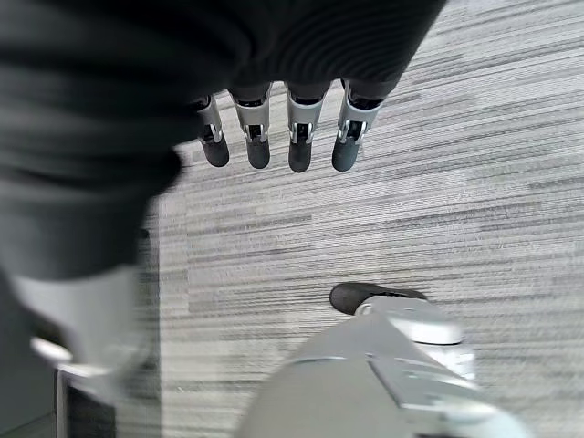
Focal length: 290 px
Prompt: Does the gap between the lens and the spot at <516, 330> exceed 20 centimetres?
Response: Yes

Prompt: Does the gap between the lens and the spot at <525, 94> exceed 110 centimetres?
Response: No

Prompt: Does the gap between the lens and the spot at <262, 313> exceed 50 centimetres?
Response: Yes

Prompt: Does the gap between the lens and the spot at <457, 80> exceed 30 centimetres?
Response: Yes

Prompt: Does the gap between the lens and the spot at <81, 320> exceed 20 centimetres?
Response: No

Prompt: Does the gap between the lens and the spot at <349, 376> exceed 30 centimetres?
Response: No

